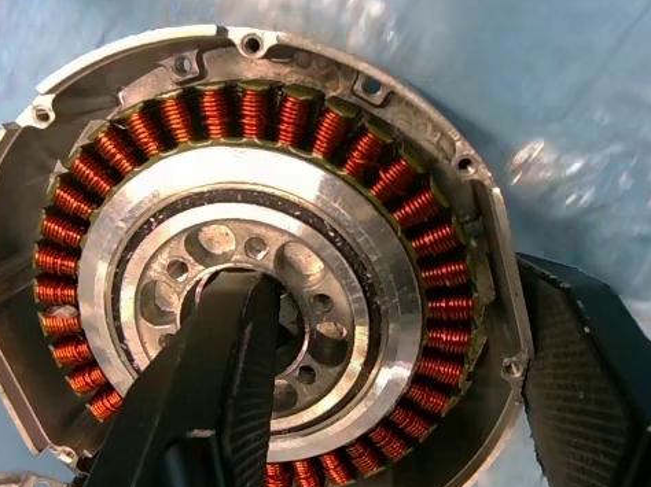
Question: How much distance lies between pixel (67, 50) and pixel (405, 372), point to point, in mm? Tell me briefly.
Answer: I get 98 mm.

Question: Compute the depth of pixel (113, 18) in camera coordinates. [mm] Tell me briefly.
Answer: Maybe 113 mm.

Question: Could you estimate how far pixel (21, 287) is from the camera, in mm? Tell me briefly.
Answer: The camera is 105 mm from pixel (21, 287).

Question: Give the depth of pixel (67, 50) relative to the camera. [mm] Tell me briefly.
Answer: 117 mm.

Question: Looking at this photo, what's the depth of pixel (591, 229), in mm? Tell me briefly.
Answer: 101 mm or so.

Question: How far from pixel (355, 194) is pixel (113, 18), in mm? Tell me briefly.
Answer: Best guess: 67 mm.

